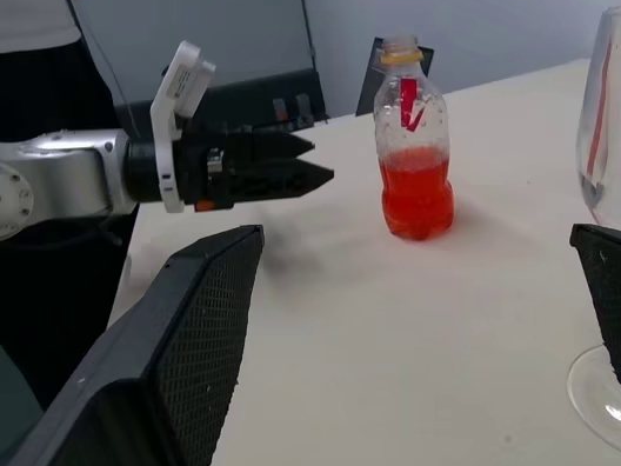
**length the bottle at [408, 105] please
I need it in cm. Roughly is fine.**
About 15 centimetres.

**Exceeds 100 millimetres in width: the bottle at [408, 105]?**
no

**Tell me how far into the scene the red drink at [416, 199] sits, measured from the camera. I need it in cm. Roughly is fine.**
Roughly 36 centimetres.

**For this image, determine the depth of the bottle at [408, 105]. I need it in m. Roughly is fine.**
Close to 0.33 metres.

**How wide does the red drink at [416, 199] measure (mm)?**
Close to 56 millimetres.

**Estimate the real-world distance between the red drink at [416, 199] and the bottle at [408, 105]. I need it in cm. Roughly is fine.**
Roughly 7 centimetres.

